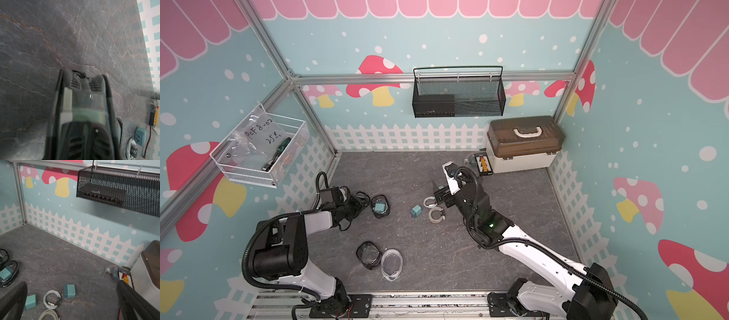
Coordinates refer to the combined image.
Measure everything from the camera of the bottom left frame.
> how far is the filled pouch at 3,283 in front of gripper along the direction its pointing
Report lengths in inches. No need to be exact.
7 inches
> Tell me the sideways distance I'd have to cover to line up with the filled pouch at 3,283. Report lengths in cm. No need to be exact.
Left 27 centimeters
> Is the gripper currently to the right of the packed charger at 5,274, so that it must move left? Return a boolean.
True
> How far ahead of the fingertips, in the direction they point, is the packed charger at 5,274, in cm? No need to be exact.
21 centimeters
